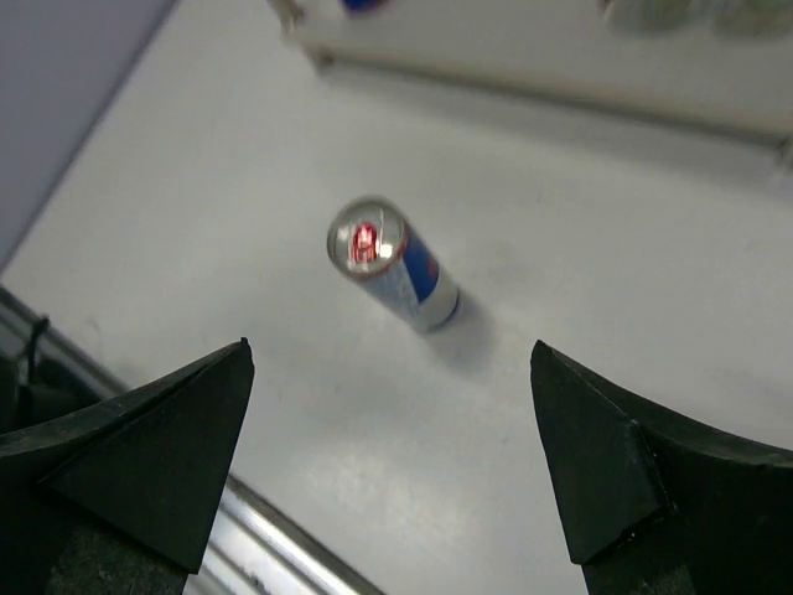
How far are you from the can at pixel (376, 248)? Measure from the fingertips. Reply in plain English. The gap is 15.7 centimeters.
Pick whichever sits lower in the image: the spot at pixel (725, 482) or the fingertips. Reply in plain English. The spot at pixel (725, 482) is lower in the image.
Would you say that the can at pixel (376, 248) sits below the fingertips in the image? No.
